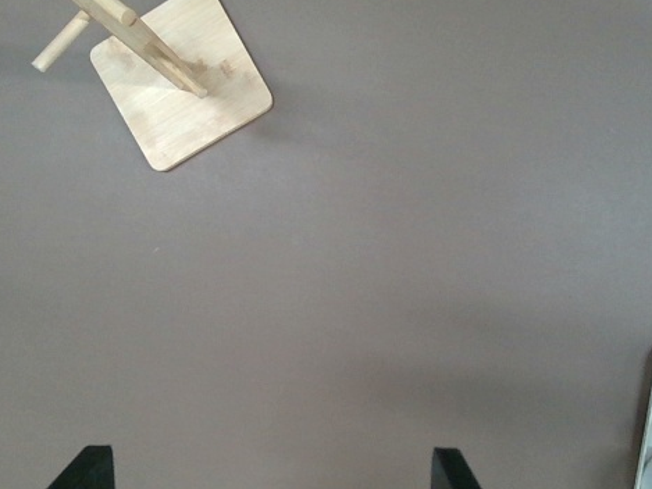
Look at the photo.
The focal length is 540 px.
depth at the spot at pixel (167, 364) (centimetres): 64.2
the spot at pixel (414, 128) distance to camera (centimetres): 62.4
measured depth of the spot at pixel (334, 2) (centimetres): 62.1
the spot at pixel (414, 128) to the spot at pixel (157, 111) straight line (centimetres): 29.6
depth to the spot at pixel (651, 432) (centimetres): 62.5
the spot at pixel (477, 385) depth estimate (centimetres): 63.3
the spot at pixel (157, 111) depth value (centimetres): 62.2
